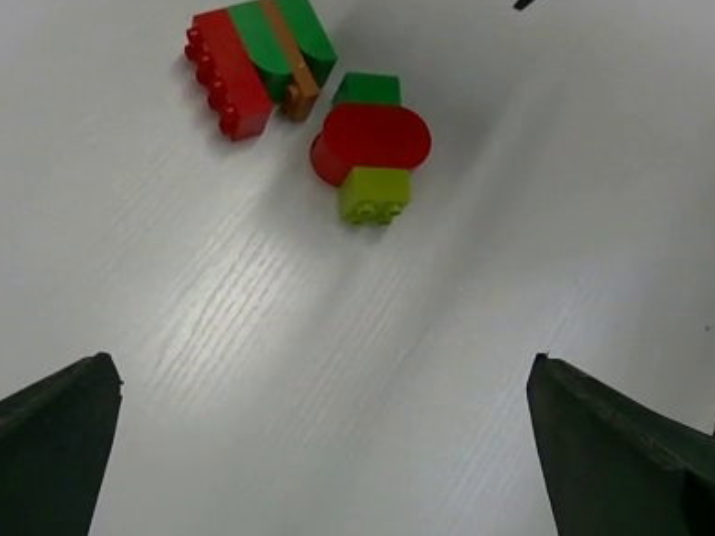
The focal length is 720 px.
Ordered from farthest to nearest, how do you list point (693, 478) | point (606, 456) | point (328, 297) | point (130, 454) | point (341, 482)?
point (328, 297)
point (341, 482)
point (130, 454)
point (606, 456)
point (693, 478)

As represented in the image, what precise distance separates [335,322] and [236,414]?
0.073 meters

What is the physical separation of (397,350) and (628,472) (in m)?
0.301

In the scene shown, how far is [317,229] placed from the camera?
405mm

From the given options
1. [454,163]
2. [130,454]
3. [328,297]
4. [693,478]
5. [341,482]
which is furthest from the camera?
[454,163]

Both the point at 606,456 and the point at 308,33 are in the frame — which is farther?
the point at 308,33

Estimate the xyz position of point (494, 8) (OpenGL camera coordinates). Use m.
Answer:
(0.092, 0.175, -0.486)

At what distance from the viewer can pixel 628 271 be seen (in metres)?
0.458

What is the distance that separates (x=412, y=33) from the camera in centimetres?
46.1

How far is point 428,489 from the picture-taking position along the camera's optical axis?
0.382 meters

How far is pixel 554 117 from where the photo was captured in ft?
1.559

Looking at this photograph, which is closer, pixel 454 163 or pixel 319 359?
pixel 319 359

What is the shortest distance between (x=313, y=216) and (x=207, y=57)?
0.337 ft

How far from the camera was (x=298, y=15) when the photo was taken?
406mm

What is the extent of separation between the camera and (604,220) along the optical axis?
1.522 feet

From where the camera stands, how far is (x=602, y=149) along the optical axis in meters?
0.480

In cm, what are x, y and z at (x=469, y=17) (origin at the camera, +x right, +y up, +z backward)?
(7.4, 16.6, -47.8)

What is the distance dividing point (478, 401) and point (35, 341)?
0.236m

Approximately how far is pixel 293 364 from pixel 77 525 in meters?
0.252

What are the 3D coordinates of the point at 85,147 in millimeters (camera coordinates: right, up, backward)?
(-145, 64, -381)

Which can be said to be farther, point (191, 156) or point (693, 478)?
point (191, 156)

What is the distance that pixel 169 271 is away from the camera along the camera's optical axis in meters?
0.375

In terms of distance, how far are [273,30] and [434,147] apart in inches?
4.65
